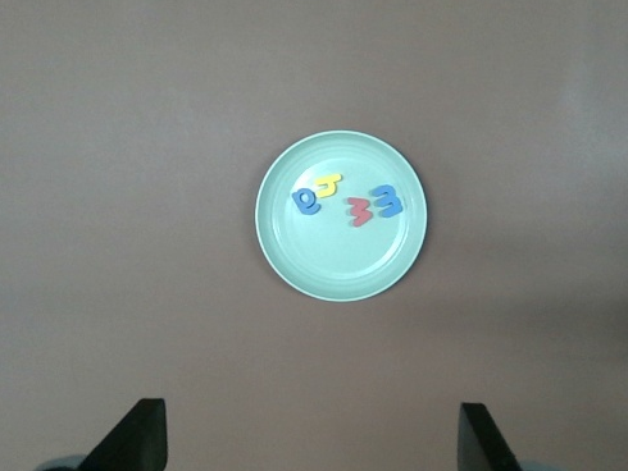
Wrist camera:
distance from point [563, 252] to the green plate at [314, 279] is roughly 0.303 meters
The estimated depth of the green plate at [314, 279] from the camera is 0.597 meters.
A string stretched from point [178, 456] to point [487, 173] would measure 0.527 meters.
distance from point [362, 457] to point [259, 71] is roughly 0.496 meters
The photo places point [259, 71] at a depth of 0.593 meters.
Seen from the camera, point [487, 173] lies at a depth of 0.583 meters.
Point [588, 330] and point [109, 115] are 0.642 meters apart.
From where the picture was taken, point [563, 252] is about 0.584 meters away.
